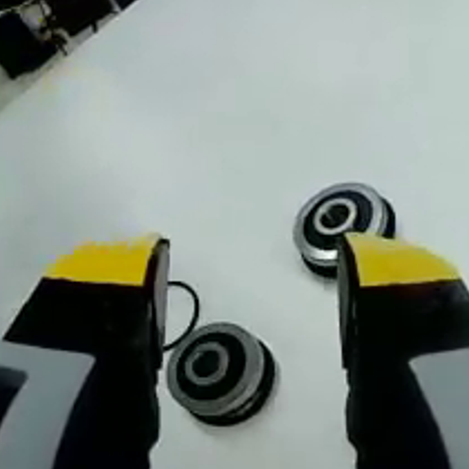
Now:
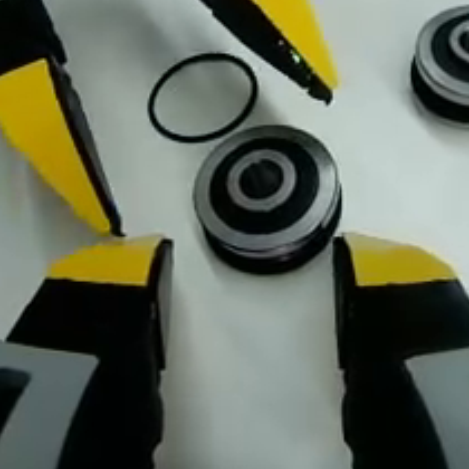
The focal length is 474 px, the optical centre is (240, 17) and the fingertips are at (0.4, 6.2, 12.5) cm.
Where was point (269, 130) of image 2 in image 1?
[206, 329]
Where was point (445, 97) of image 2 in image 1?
[324, 265]
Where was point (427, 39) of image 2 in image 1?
[301, 228]
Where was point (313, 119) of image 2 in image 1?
[241, 310]
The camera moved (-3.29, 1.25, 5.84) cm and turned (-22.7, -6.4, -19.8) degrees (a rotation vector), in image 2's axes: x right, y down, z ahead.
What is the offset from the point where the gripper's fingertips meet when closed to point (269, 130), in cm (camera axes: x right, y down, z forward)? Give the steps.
In image 1: (206, 329)
Lens distortion: too large to triangulate
Depth by eye ≈ 13.9 cm
Right of the camera = (x - centre x) × depth / focal length = (269 - 240) × 13.9 / 474 = 0.9 cm
Down from the camera = (y - centre y) × depth / focal length = (130 - 17) × 13.9 / 474 = 3.3 cm
Offset = (right, down, depth) - fingertips = (0.9, 3.3, 13.9) - (0.4, 6.2, 12.5) = (0.5, -2.9, 1.4) cm
Between the fingers? no
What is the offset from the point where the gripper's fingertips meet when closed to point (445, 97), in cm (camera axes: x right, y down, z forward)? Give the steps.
In image 1: (324, 265)
Lens distortion: too large to triangulate
Depth by eye ≈ 13.5 cm
Right of the camera ≈ 6.3 cm
Down from the camera ≈ 2.5 cm
Offset = (right, down, depth) - fingertips = (6.3, 2.5, 13.5) - (0.4, 6.2, 12.5) = (5.9, -3.7, 1.0) cm
Between the fingers? no
